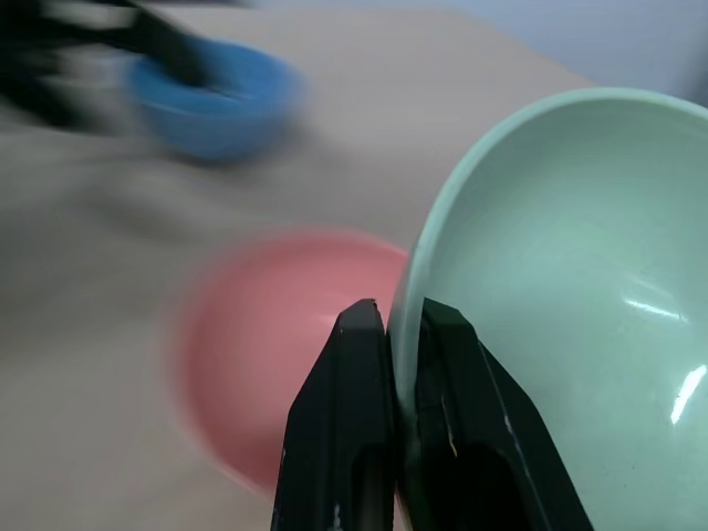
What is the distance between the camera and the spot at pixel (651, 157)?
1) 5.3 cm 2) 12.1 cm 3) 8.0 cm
2
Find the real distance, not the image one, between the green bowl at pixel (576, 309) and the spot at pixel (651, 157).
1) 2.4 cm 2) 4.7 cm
2
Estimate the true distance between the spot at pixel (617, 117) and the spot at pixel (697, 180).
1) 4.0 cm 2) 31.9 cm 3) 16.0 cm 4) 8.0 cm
1
